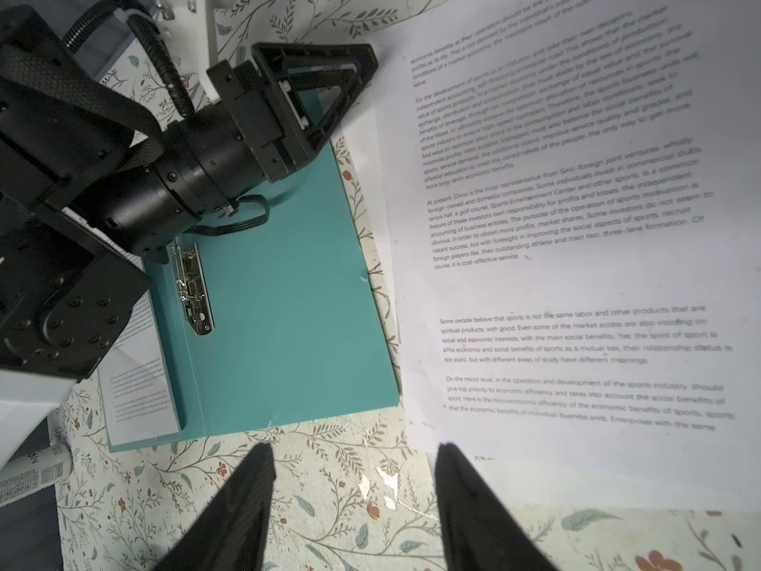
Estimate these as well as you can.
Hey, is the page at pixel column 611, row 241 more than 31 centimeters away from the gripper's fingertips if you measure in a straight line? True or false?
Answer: False
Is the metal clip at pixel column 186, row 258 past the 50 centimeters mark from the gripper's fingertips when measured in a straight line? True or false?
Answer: False
